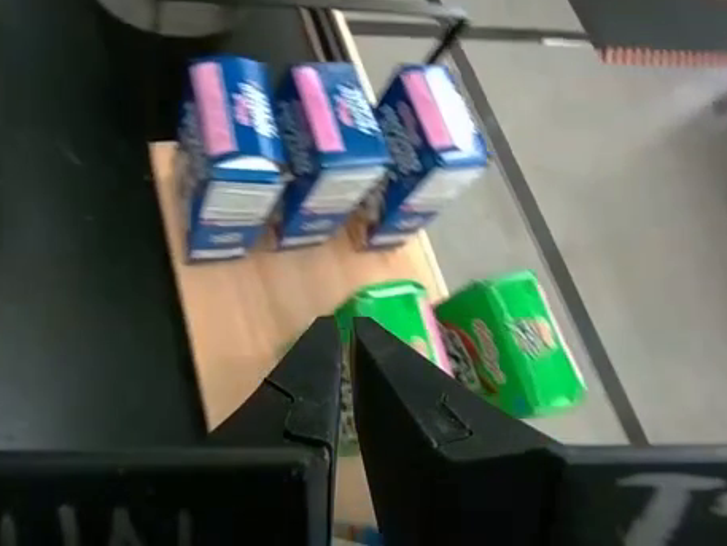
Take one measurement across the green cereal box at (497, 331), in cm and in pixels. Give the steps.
True size ≈ 7.3 cm
Edges: (475, 282), (537, 417)
Size in pixels = √((537 − 475)² + (417 − 282)²) = 149 px
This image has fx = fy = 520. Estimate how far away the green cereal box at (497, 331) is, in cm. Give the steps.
Depth = focal length × true size ÷ size in pixels = 520 × 7.3 ÷ 149 = 25.5 cm
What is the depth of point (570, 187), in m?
1.80
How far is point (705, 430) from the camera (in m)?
1.56
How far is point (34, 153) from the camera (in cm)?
39.4
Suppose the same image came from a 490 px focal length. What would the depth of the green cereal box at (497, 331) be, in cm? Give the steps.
Depth = focal length × true size ÷ size in pixels = 490 × 7.3 ÷ 149 = 24.0 cm
